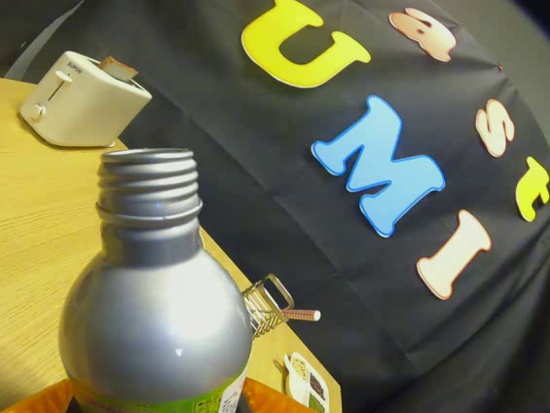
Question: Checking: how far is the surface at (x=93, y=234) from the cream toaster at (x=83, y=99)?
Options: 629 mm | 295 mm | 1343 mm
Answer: 295 mm

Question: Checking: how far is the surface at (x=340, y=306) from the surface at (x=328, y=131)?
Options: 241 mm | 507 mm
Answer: 507 mm

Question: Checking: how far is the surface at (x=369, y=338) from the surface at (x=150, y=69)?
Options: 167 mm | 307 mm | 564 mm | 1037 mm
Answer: 1037 mm

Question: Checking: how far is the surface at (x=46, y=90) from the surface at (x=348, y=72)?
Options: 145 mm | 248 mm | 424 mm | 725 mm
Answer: 725 mm

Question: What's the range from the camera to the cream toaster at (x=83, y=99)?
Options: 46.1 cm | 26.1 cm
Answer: 46.1 cm

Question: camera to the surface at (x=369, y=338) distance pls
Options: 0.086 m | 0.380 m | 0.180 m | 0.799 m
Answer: 0.799 m

